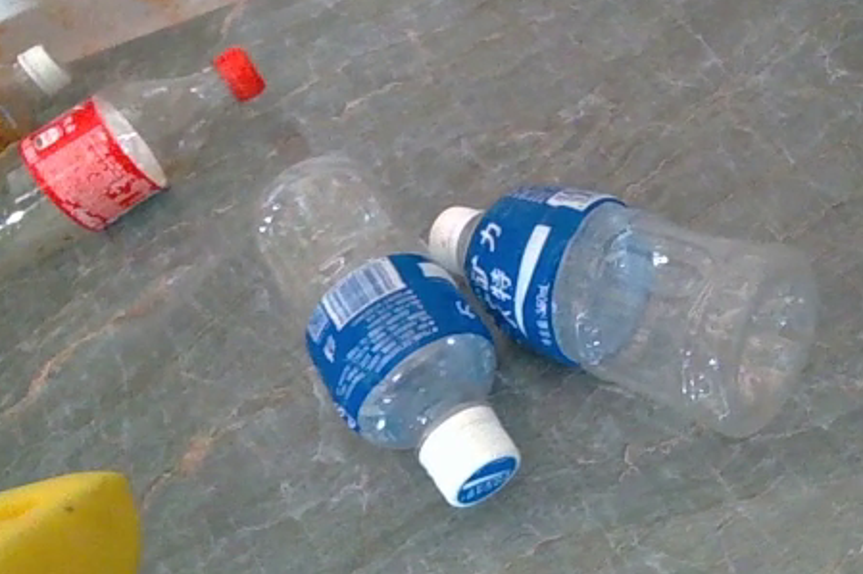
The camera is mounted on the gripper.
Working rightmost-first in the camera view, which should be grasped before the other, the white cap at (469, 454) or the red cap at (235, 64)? The white cap
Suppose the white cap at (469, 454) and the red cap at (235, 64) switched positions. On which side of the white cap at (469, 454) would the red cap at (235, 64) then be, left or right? Right
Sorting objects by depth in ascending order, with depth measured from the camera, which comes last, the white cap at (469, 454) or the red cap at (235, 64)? The red cap
